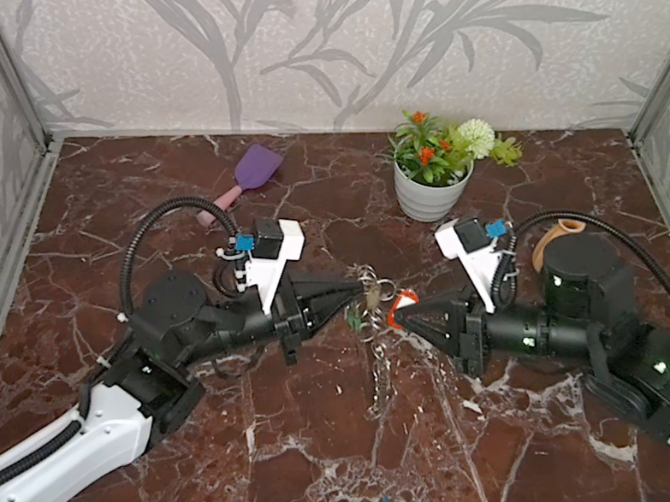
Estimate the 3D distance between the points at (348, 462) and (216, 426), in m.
0.19
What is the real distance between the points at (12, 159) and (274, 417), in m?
0.71
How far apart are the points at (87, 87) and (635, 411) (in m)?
1.03
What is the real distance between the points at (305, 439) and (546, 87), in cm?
78.2
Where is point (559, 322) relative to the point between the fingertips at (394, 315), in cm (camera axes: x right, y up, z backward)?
13.9, 1.1, 8.9
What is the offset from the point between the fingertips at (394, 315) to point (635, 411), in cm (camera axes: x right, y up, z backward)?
17.3, -4.6, 15.9
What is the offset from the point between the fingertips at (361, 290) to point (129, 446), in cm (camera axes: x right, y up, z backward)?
-21.4, -12.2, 11.1
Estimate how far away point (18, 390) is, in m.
0.91
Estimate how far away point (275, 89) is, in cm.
120.1
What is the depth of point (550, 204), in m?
1.13
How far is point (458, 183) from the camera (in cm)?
103.2
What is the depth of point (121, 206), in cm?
113.1
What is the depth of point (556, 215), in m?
0.61
